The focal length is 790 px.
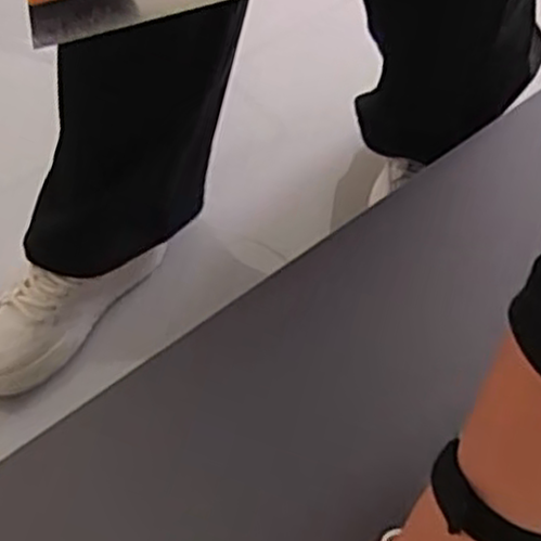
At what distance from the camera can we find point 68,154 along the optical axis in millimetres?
778

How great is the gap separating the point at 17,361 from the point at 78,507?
0.23 m

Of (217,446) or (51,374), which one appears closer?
(217,446)

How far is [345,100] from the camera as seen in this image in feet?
3.54

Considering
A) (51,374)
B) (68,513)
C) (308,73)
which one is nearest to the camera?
(68,513)

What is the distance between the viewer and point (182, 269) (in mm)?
930

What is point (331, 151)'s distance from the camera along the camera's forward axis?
1.08 m

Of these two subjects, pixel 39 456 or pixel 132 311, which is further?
pixel 132 311

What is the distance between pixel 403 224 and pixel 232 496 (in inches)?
9.95

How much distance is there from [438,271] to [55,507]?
0.34m

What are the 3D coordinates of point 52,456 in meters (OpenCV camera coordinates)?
(-0.164, 0.140, 0.602)

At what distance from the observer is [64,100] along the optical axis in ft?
2.41

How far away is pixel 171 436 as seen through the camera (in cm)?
63.1

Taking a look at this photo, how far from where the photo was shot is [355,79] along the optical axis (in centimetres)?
108.0

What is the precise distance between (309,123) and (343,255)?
0.45 metres

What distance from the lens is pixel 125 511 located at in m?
0.61

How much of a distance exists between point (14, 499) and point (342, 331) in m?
0.28

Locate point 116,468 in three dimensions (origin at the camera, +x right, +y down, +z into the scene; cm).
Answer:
(-11.8, 15.1, 61.6)

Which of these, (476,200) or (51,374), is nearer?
(476,200)

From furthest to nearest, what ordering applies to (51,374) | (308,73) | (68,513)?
(308,73) → (51,374) → (68,513)

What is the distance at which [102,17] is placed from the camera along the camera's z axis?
47.3cm

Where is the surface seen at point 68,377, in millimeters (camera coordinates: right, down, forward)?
(-216, 115, 852)

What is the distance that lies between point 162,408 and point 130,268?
0.876 feet
